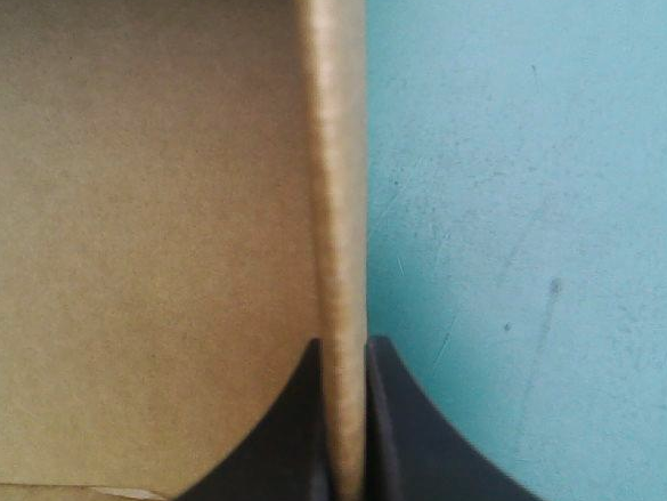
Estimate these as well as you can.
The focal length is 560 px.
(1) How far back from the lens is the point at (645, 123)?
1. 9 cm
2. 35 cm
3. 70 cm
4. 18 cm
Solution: 2
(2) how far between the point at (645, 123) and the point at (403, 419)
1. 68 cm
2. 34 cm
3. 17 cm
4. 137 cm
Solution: 2
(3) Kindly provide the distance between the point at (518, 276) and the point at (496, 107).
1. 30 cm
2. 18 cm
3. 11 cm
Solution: 3
